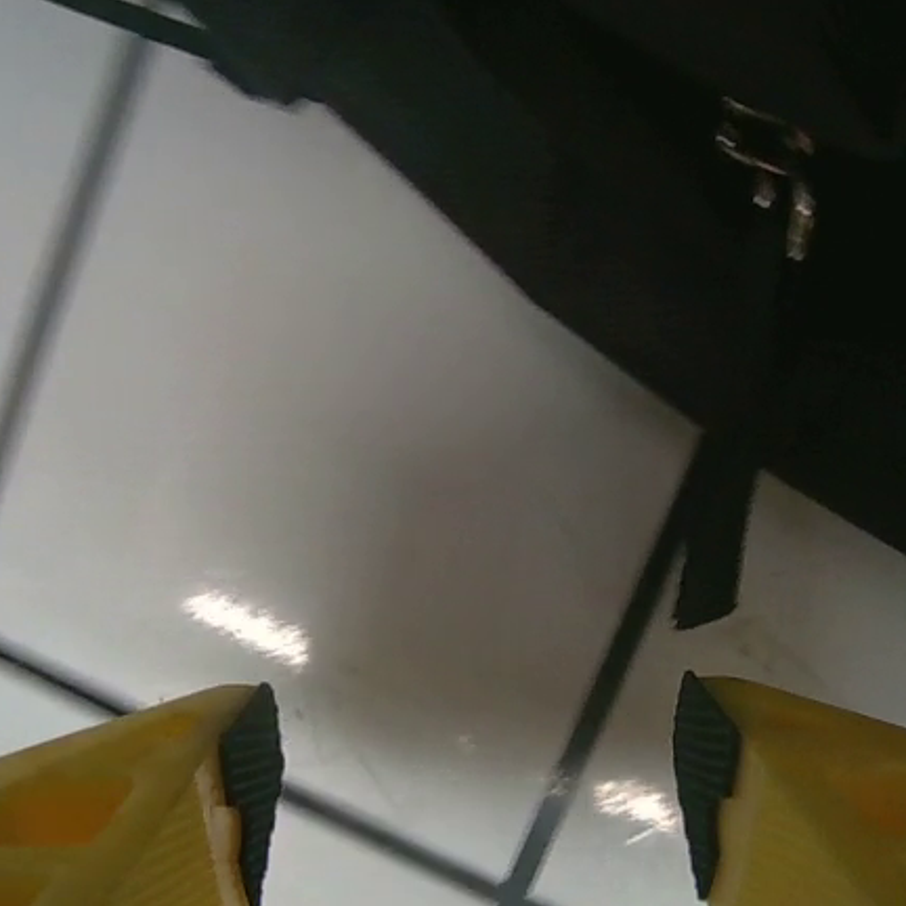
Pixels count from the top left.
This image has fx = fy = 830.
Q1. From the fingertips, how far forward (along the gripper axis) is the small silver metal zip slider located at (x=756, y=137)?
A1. Still 0.042 meters.

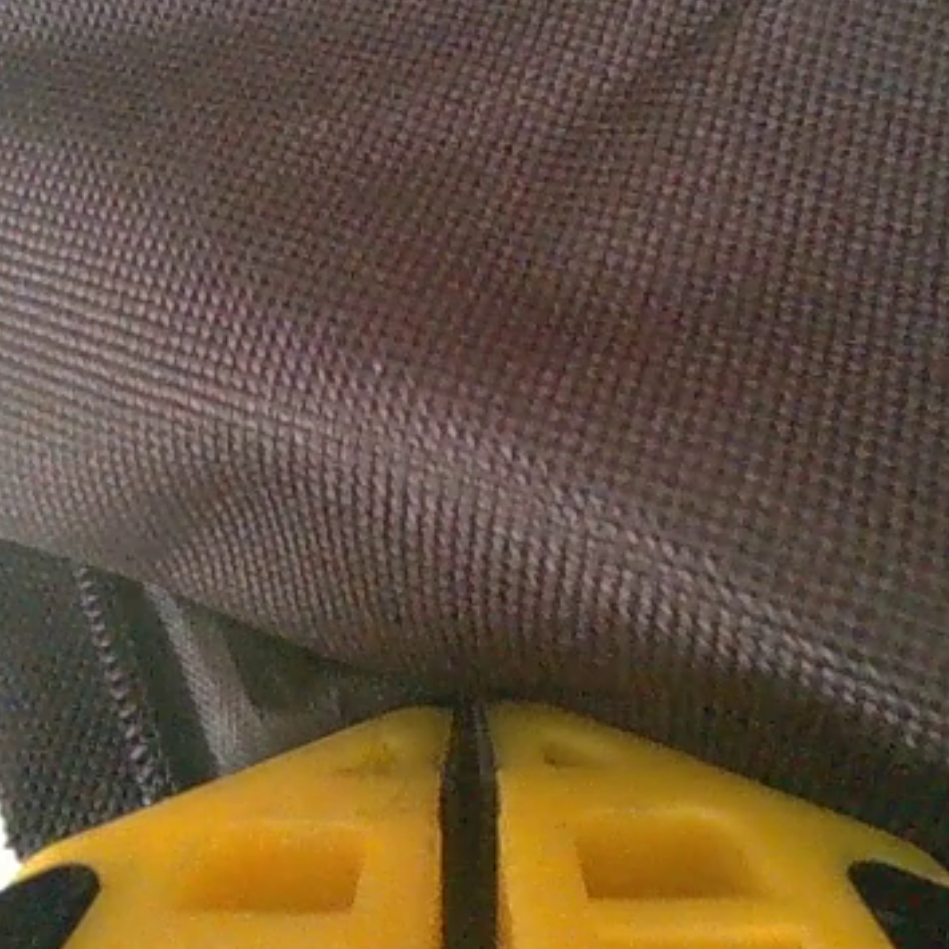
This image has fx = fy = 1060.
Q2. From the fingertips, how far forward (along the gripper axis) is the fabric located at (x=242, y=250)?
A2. Still 0.010 meters.

